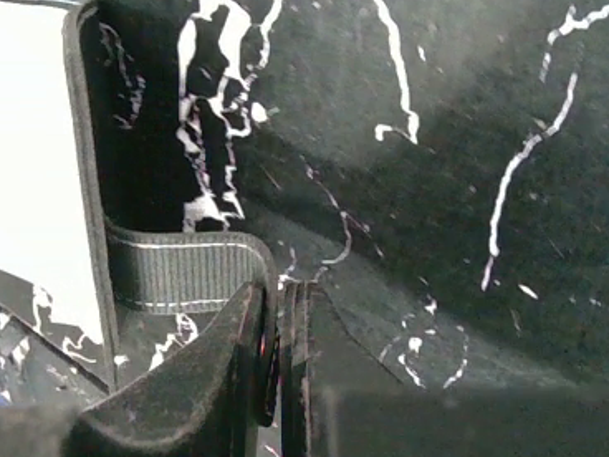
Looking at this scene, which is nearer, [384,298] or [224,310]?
[224,310]

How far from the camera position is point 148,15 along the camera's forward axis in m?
0.17

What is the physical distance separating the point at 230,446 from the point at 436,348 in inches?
3.98

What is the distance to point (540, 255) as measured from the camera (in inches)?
5.62

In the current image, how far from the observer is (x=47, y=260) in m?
0.17

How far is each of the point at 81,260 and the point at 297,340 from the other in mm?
82

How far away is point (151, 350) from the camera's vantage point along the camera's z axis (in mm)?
240

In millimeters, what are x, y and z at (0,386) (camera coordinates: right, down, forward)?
(-153, 80, 330)

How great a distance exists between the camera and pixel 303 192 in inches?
6.74

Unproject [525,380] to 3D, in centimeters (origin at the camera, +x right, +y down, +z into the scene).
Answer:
(5.4, 3.7, 15.8)

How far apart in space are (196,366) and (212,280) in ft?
0.25

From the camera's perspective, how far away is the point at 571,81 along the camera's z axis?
0.12 meters

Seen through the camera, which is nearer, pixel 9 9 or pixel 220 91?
pixel 9 9

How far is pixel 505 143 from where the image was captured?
13.7 centimetres

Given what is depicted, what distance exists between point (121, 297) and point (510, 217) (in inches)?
4.03

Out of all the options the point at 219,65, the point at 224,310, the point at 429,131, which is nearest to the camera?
the point at 224,310

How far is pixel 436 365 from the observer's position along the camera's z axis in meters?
0.17

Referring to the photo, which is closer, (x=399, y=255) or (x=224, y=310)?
(x=224, y=310)

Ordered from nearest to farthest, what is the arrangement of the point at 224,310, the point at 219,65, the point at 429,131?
the point at 224,310, the point at 429,131, the point at 219,65

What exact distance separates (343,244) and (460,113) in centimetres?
4.9

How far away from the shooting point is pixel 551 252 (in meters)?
0.14

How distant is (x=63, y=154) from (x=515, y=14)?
0.10 meters

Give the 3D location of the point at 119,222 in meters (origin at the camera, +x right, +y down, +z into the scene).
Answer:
(-0.061, -0.002, 0.216)
